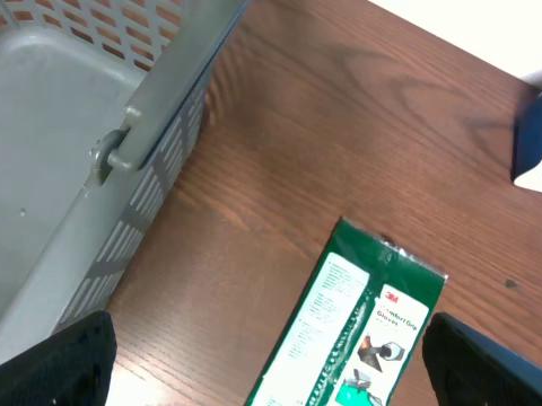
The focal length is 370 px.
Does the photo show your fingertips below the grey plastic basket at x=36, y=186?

Yes.

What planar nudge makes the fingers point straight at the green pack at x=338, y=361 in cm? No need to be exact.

8cm to the right, 25cm down.

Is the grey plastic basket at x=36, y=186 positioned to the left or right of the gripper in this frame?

Left.

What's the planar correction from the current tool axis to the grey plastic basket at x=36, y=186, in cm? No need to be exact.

23cm to the left, 7cm down.

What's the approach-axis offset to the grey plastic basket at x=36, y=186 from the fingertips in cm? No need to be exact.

Around 26cm.

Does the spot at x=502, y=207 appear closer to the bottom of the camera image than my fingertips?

No.

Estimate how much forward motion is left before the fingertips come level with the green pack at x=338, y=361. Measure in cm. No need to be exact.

Around 20cm.

